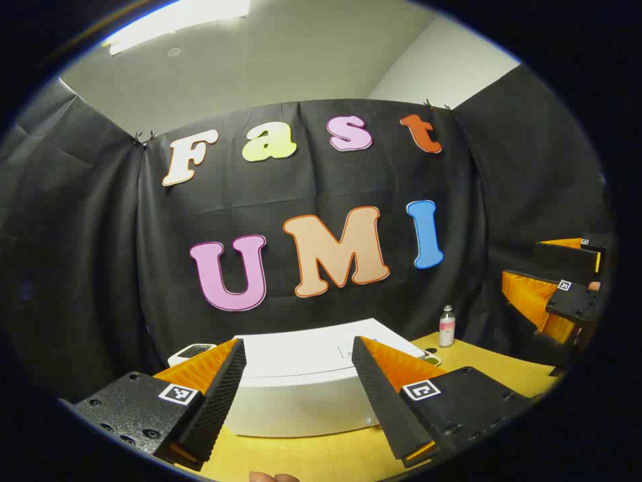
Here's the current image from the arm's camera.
Please determine how far apart the white microwave seen at 303,385 and pixel 360,360 are.
21.2 centimeters.
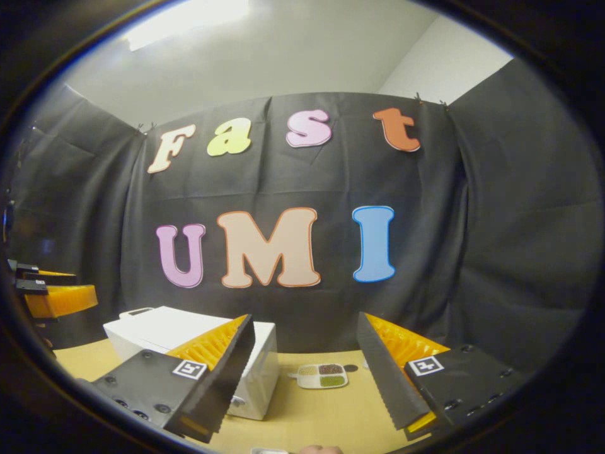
Please determine how far apart the microwave oven seen at 153,331 and pixel 362,280 are.
69.9 centimeters.
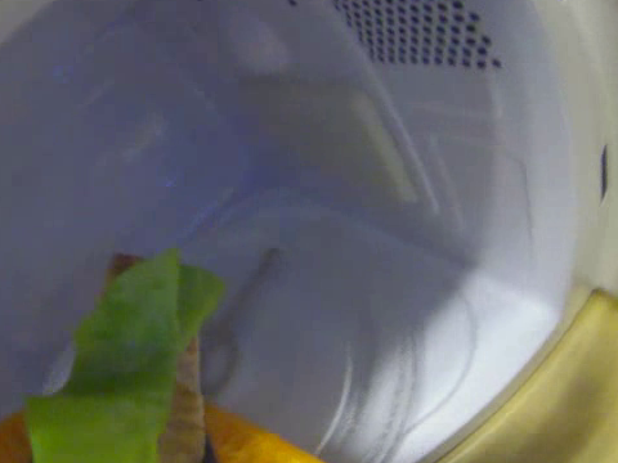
Please determine how far apart pixel 68,121 and pixel 254,288 are.
16.9 centimeters.
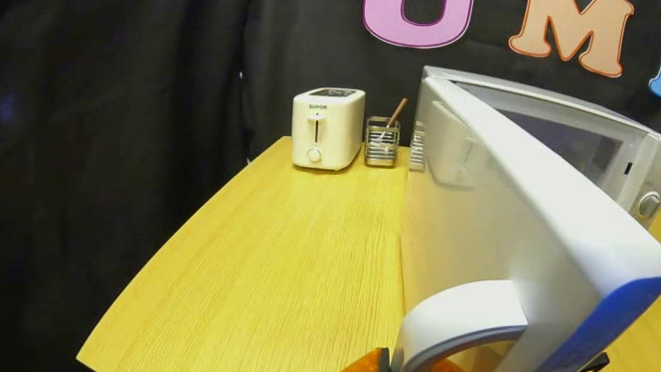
Please determine how far apart the door handle seen at 451,327 and pixel 509,312 are.
2.0 centimeters.
